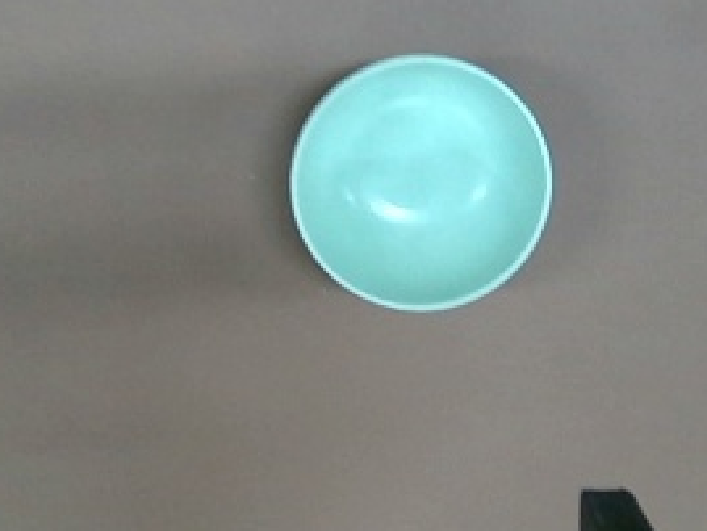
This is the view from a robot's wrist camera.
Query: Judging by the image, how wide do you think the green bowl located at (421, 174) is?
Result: Around 14 centimetres across.
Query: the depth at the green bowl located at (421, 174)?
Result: Estimated at 56 centimetres.
